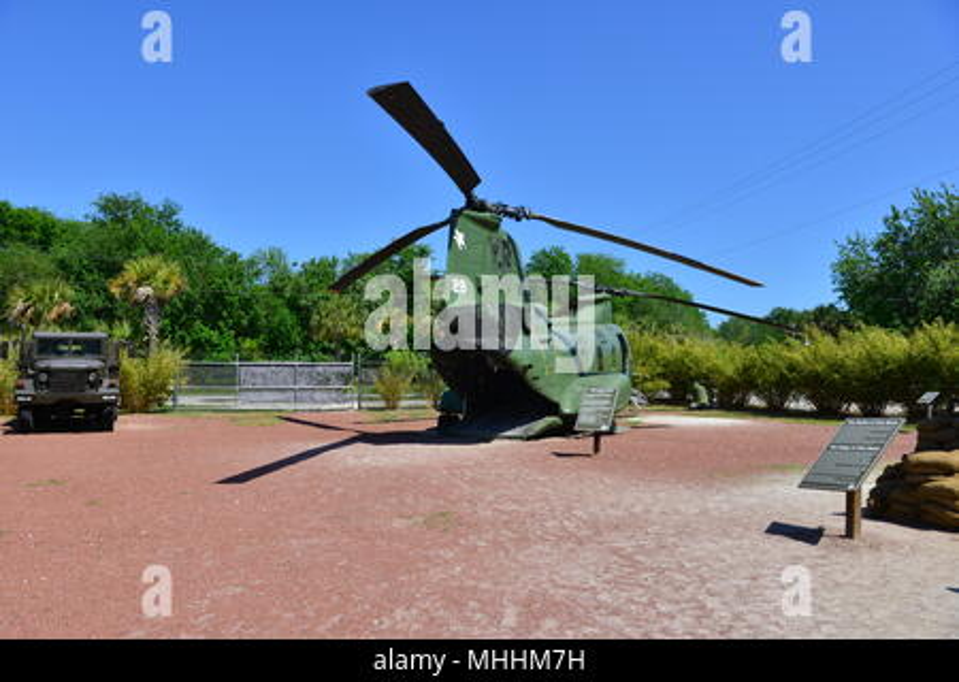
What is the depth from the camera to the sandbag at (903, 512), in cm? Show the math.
Edge pixels: (888, 508), (919, 515)
Physical span across the line of sight ≈ 31.4 cm
Span in pixels = √((919 - 888)² + (515 - 508)²) = 32 px
Focal length ≈ 680 px
Depth = focal length · physical span / span in pixels = 680 · 31.4 / 32 = 667.2 cm
